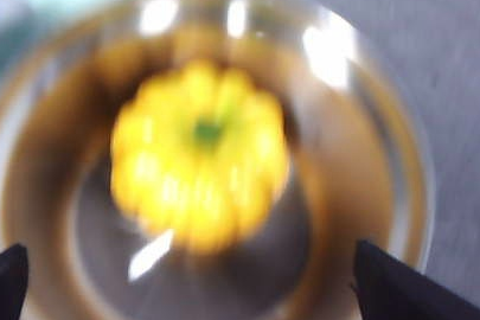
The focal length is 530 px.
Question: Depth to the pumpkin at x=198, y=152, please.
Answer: 22.0 centimetres

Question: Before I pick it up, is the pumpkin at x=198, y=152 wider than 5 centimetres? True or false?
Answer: True

